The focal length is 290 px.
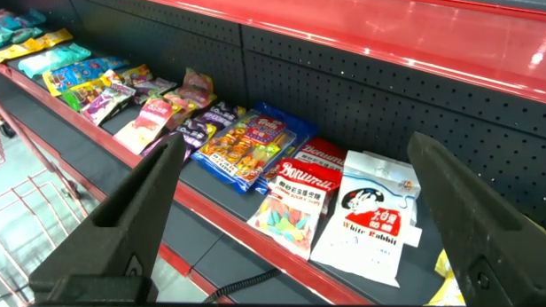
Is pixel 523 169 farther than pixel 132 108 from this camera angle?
No

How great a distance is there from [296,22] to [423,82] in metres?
0.38

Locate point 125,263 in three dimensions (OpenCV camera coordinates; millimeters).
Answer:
(-39, 29, 77)

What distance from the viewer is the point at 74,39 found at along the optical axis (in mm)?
1196

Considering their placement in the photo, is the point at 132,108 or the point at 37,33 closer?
the point at 132,108

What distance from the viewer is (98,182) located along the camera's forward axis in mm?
1171

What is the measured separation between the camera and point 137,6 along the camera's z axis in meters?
0.84

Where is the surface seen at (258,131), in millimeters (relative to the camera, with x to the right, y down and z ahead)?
(-33, -49, 668)

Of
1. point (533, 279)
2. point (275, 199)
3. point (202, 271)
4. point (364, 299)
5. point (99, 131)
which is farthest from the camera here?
point (202, 271)

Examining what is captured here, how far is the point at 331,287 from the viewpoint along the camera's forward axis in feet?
1.53

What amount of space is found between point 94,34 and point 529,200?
1358mm

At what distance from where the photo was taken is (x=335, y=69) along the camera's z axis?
58.0 cm

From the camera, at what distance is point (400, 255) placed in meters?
0.46

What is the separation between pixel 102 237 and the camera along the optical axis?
7.5 cm

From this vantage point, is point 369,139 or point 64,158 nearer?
point 369,139

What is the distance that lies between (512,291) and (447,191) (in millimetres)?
36

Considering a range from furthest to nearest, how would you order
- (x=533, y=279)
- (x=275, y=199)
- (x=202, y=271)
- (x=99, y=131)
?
1. (x=202, y=271)
2. (x=99, y=131)
3. (x=275, y=199)
4. (x=533, y=279)

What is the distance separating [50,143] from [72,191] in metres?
0.35

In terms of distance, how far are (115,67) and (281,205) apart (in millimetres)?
817

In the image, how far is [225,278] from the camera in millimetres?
869

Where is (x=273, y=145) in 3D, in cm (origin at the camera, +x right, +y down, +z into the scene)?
(0.2, -1.6, 63.9)

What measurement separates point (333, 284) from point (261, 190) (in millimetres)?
212

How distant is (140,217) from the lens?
8.6 cm
